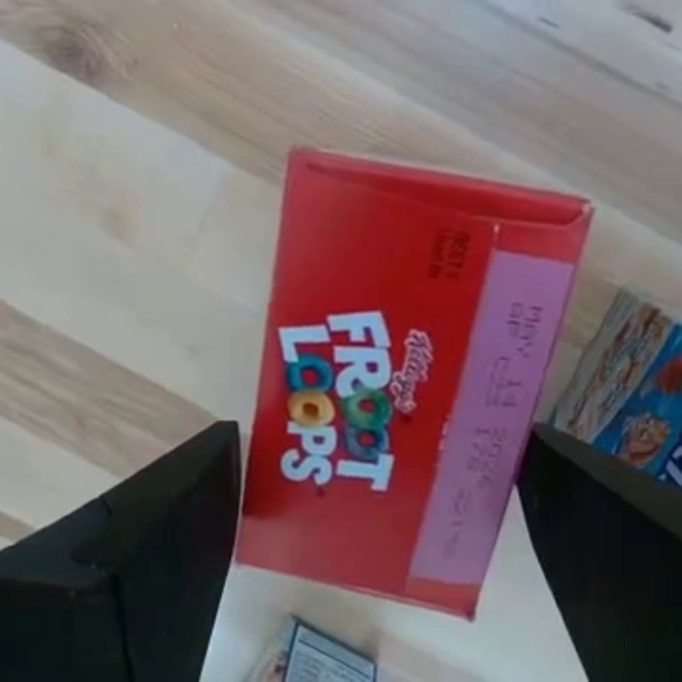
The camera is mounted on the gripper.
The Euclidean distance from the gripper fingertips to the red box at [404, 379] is 2.1 cm.
